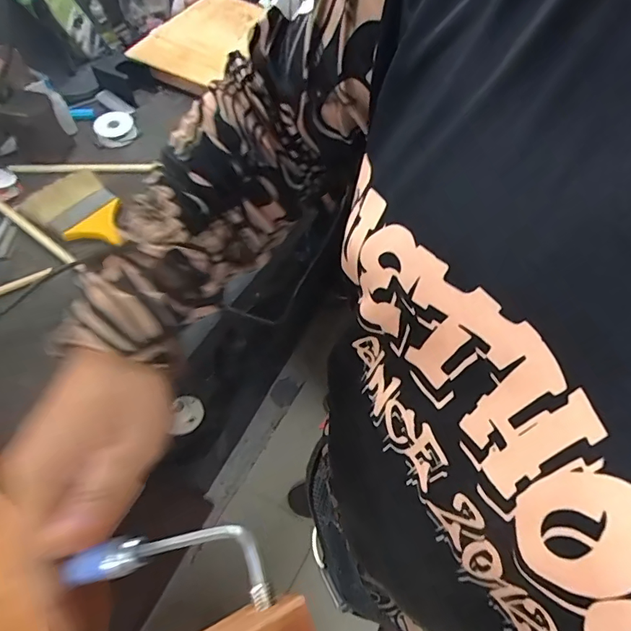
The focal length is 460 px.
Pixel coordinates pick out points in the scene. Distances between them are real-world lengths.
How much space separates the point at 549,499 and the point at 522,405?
37 mm

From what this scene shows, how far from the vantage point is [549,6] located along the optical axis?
146 millimetres

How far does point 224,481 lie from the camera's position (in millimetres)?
1214

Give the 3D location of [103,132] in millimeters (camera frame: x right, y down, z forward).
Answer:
(-354, -306, 810)

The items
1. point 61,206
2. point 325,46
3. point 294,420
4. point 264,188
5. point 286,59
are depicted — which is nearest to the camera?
point 325,46

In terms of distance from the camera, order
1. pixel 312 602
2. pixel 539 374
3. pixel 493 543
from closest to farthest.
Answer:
pixel 539 374 → pixel 493 543 → pixel 312 602

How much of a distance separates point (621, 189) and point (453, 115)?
0.070 metres

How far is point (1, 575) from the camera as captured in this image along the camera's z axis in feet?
1.212

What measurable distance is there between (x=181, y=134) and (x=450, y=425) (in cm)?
25.2

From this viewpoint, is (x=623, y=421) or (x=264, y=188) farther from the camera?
(x=264, y=188)

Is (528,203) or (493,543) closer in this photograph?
(528,203)

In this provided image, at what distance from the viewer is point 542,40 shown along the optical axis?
148 mm

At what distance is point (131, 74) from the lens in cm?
85.3

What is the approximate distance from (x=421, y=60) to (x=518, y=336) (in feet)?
0.392

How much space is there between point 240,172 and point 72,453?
192mm

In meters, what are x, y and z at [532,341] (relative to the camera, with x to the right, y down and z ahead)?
(0.084, 0.010, 0.171)

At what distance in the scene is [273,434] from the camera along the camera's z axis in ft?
4.282

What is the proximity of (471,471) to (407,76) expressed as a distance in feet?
0.592

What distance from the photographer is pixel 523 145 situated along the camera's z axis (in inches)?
6.12

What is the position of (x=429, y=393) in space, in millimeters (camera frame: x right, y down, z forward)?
(59, 40, 229)

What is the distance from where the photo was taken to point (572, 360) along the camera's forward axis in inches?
6.19

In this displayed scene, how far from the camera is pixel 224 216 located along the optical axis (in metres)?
0.308

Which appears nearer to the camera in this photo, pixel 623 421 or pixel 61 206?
pixel 623 421
